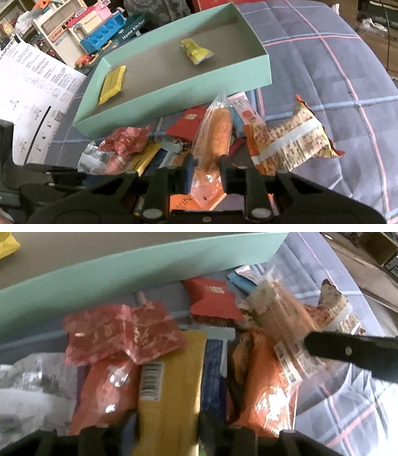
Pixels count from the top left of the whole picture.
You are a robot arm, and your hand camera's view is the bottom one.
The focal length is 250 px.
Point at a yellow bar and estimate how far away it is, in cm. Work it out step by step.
Pixel: (168, 405)
Edge pixels: (137, 405), (199, 409)
Size in the image = sqrt((199 - 137)^2 + (409 - 405)^2) = 62 px
True size: about 3.6 cm
Distance = focal length * true size / size in the image = 250 * 3.6 / 62 = 14.5 cm
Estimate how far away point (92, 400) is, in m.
0.138
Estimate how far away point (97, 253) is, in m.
0.245
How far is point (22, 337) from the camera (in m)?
0.193
